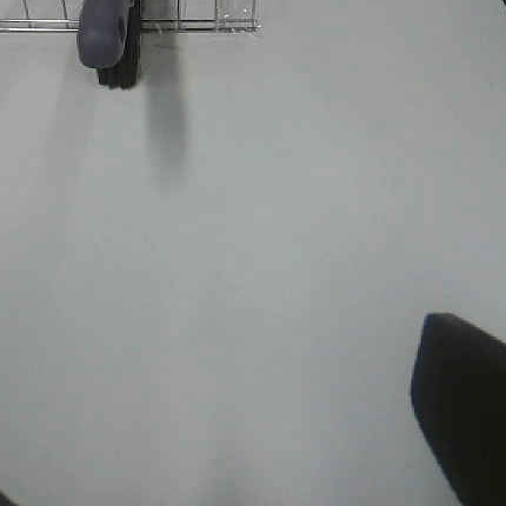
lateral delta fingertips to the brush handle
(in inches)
left: 1.6 inches
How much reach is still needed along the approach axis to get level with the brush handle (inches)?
10.4 inches
